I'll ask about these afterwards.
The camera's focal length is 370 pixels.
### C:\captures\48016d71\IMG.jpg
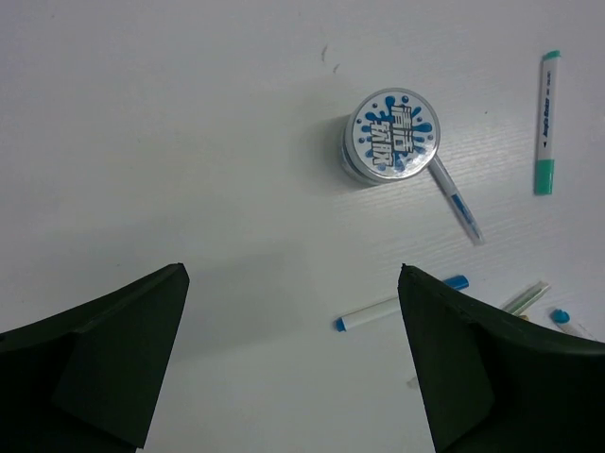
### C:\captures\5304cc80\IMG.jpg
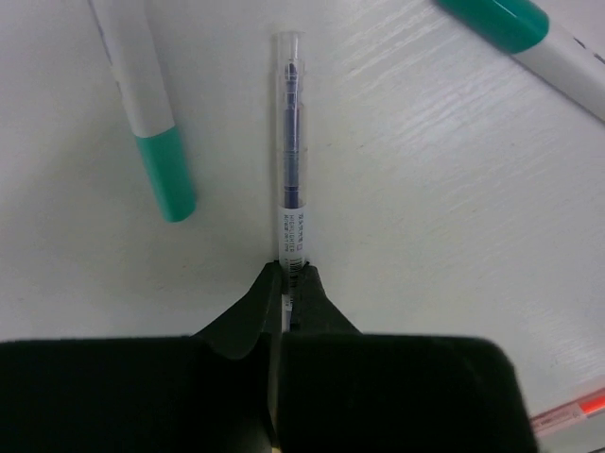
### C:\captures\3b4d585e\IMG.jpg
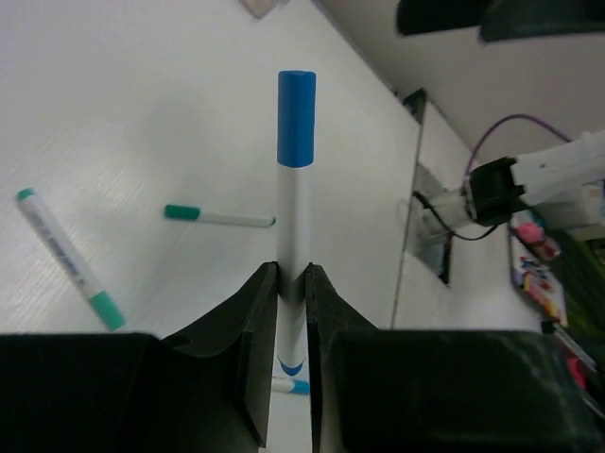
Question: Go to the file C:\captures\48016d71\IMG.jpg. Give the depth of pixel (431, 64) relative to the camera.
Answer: about 32.0 cm

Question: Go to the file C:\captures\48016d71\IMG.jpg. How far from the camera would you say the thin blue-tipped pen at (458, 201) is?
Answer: about 32.6 cm

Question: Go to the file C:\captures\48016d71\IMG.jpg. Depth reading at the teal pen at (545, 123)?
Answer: about 32.2 cm

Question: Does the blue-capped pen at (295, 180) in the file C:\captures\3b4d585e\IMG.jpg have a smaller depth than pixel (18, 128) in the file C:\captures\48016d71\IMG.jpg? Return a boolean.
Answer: true

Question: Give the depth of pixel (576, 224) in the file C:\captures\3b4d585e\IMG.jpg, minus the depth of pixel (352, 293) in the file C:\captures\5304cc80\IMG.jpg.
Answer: 85.3 cm

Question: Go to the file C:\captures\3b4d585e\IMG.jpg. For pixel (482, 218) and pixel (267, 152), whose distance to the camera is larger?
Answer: pixel (482, 218)

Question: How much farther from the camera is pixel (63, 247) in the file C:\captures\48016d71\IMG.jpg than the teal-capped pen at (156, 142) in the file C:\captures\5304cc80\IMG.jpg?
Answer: 21.4 cm

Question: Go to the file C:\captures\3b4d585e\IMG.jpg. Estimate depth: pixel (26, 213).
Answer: about 26.9 cm

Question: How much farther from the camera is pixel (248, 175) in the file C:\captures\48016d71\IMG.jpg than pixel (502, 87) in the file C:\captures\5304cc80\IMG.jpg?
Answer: 20.6 cm

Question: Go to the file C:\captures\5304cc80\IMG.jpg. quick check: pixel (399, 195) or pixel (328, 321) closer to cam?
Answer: pixel (328, 321)

